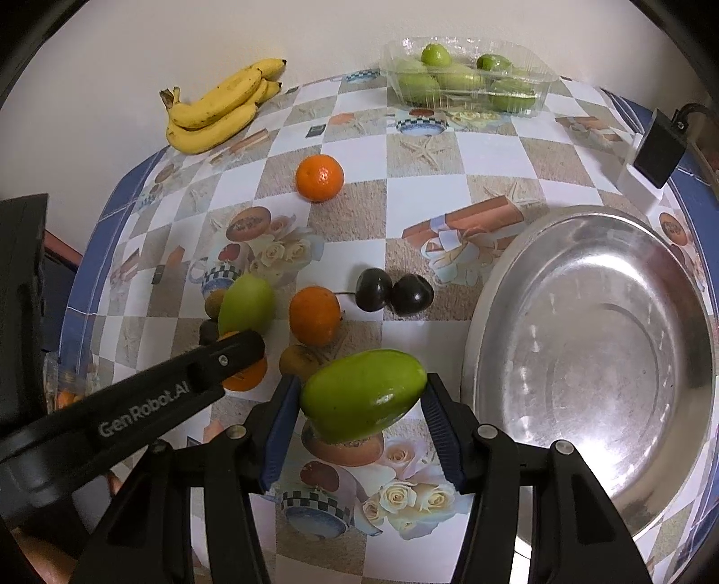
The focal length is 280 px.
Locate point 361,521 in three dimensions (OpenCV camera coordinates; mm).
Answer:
(2, 137, 139)

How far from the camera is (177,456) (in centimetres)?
6.4

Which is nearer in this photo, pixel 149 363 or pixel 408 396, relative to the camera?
pixel 408 396

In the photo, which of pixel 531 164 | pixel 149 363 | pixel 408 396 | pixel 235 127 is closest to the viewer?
pixel 408 396

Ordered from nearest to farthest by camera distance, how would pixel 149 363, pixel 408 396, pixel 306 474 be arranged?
pixel 408 396
pixel 306 474
pixel 149 363

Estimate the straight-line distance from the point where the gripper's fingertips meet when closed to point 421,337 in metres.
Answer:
0.059

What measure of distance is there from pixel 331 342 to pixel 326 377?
0.076 meters

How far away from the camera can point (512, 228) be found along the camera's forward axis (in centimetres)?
17.5

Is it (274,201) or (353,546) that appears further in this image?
(274,201)

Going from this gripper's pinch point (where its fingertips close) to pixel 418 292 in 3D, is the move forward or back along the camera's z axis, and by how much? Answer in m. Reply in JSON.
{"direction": "forward", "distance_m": 0.025}

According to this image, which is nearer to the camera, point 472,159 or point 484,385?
point 484,385

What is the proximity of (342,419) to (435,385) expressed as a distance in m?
0.039

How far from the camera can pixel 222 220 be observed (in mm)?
253

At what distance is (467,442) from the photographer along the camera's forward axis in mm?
72

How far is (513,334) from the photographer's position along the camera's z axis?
0.491 feet

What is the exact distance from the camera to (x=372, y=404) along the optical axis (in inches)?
3.98

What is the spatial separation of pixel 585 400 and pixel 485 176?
0.614ft

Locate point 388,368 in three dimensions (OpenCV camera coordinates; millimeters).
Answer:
(12, 23, 106)

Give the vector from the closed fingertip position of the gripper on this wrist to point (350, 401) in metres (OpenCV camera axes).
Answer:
(-0.004, -0.001, -0.027)

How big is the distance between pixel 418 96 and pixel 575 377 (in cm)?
29.5

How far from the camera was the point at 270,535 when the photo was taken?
0.146 m

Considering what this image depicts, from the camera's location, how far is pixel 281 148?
10.50 inches

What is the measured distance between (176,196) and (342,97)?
0.264m

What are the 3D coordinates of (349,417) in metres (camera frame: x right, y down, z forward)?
(-0.004, 0.042, 0.102)

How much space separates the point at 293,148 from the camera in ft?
0.853

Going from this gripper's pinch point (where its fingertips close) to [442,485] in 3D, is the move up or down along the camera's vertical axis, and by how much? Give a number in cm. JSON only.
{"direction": "down", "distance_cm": 7.0}

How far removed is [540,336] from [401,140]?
20.7 centimetres
